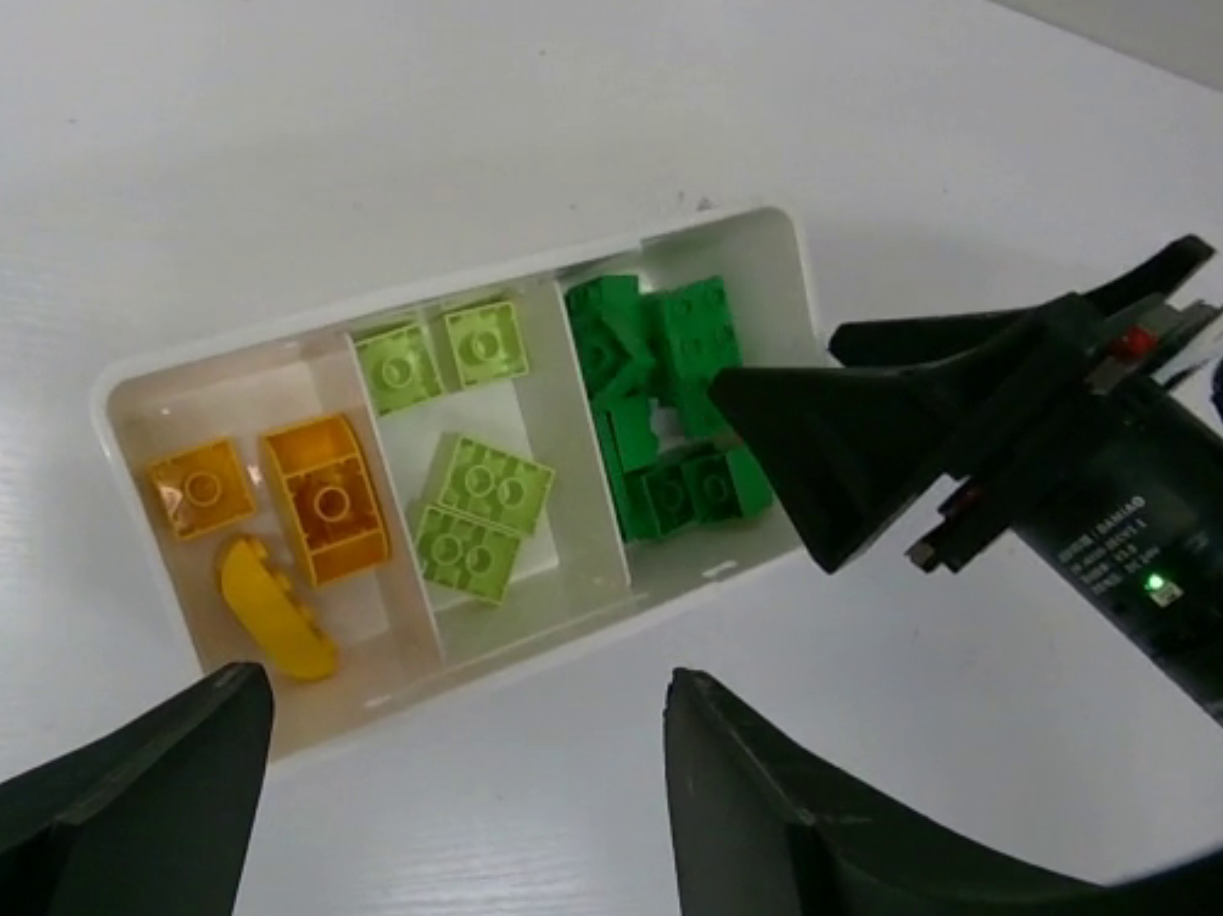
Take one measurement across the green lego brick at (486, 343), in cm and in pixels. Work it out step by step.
Physical size ≈ 3.1 cm
Edges: (453, 352), (521, 334)
Size in the image = √((521 − 453)² + (352 − 334)²) = 70 px
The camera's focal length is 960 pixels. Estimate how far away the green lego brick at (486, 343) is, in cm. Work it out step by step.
Distance = focal length × physical size / size in the image = 960 × 3.1 / 70 = 42.5 cm
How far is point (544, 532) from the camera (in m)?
0.448
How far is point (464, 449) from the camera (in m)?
0.410
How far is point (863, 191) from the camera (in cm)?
50.6
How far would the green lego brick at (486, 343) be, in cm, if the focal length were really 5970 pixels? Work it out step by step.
Distance = focal length × physical size / size in the image = 5970 × 3.1 / 70 = 264.4 cm
